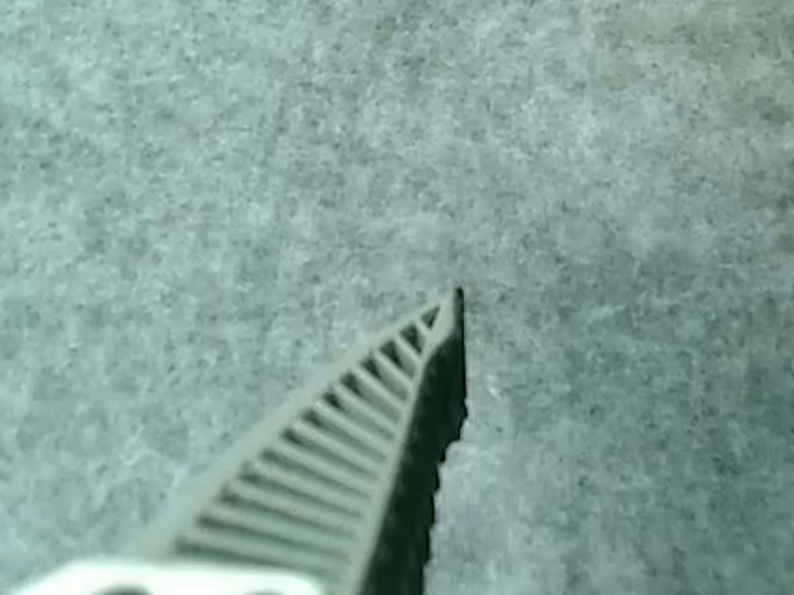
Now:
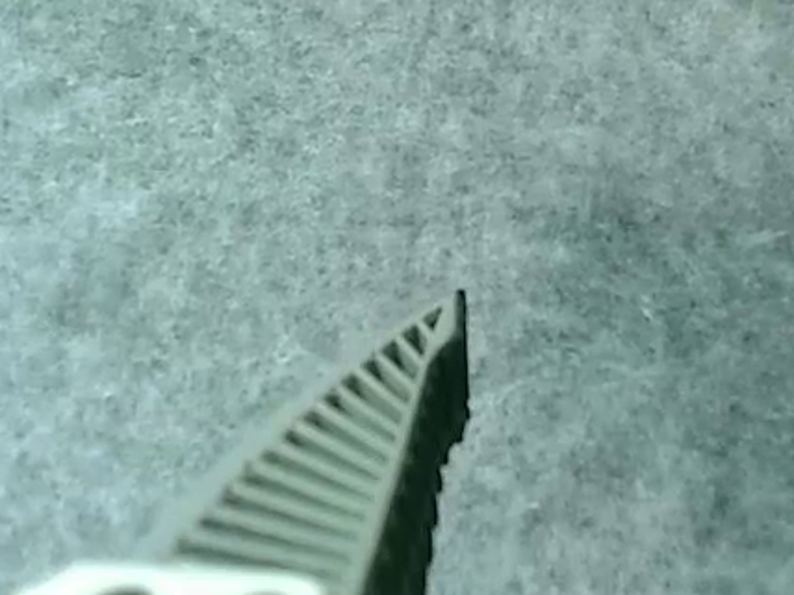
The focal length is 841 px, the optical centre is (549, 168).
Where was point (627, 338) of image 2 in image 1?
[477, 420]
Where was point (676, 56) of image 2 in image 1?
[517, 142]
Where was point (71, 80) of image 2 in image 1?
out of view
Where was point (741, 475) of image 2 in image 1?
[592, 553]
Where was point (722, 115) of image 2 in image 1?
[562, 197]
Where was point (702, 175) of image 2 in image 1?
[545, 254]
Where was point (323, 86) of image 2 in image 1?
[174, 184]
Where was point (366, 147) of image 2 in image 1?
[216, 243]
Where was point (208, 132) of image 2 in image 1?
[57, 235]
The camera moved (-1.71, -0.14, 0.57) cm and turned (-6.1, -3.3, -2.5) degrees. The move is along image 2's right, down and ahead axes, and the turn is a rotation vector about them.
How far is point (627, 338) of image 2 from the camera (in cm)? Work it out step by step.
Same point in image 1: (477, 420)
Lens distortion: small
Corrected for the turn = (477, 420) rotated by (6.1, 3.3, 2.5) degrees = (518, 322)
Parallax in x = 518 - 627 = -109 px
Pixels from centre = 518 - 549 = -31 px
Depth = (focal length * move right - pixels from centre * move ahead) / parallax = (841 * (-1.71) - (-31) * 0.57) / (-109) = (-1438.11 - (-17.67)) / (-109) = -1420.44 / (-109) = 13.0 cm
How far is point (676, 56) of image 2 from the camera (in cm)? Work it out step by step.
Same point in image 1: (517, 142)
Lens distortion: small
Corrected for the turn = (517, 142) rotated by (6.1, 3.3, 2.5) degrees = (569, 51)
Parallax in x = 569 - 676 = -107 px
Pixels from centre = 569 - 549 = 20 px
Depth = (focal length * move right - pixels from centre * move ahead) / parallax = (841 * (-1.71) - 20 * 0.57) / (-107) = (-1438.11 - 11.4) / (-107) = -1449.51 / (-107) = 13.5 cm
